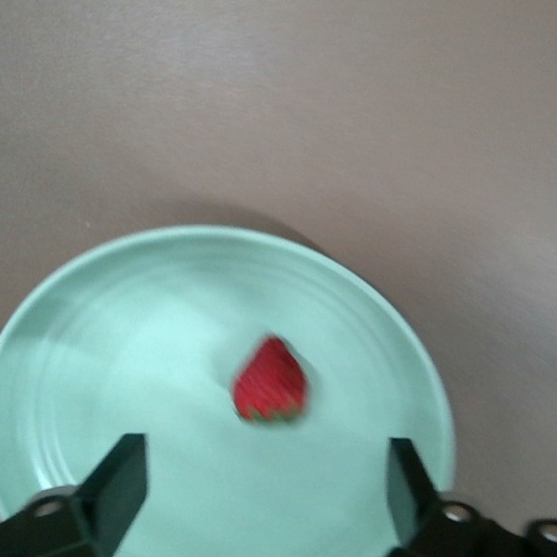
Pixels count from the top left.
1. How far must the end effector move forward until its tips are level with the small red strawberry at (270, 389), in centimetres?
approximately 2.8 centimetres
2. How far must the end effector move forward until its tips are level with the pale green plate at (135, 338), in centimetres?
approximately 4.6 centimetres
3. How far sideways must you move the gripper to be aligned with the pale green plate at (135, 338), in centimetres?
left: 6.0 centimetres
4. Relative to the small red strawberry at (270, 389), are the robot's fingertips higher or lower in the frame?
lower
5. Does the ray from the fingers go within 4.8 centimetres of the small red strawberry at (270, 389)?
yes
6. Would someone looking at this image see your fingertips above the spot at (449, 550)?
yes
